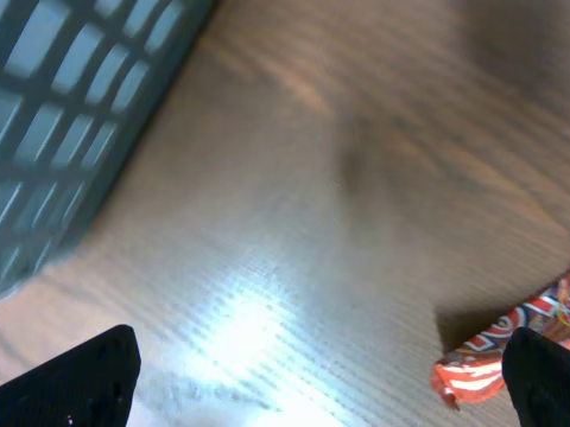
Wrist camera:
Estimate the distance from the camera to point (398, 259). [centimeters] Leave out the unit.
23.8
Estimate the distance from the camera to point (214, 43). [centimeters] Leave out the unit.
25.6
Please report the distance between the lens and point (158, 91). [centimeters] Leave out the unit.
24.9
Please tell me the depth of point (283, 206) as seen from the camera. [centimeters] Leave out the unit.
25.0
please estimate depth for point (226, 43)
[centimeters] Leave out the unit.
25.4
